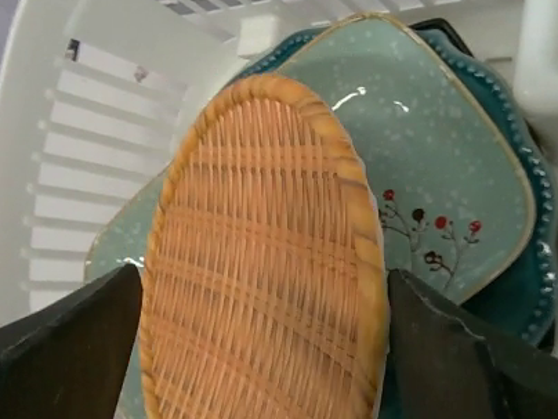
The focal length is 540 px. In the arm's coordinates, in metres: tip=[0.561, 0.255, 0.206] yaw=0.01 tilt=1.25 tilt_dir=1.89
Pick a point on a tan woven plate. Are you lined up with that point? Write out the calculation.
Tan woven plate: pixel (264, 322)
Going straight down, the gripper lands at: (335, 291)
Offset right in the image ≈ -0.042 m
Offset up in the image ≈ -0.008 m
Image right, in the arm's axes = (cos(yaw), sin(yaw)) = (cos(0.01), sin(0.01)) = (1.000, 0.010)
Image up, in the arm's axes = (-sin(yaw), cos(yaw)) = (-0.010, 1.000)
Move = offset right × image right + offset up × image up = -0.042 × (1.000, 0.010) + (-0.008) × (-0.010, 1.000) = (-0.042, -0.008) m
Goal = tip + move = (0.561, 0.255) + (-0.042, -0.008) = (0.519, 0.247) m
Distance to move = √((-0.042)² + (-0.008)²) = 0.043 m
Lined up (within 0.02 m)? 0.043 ≥ 0.02, so no
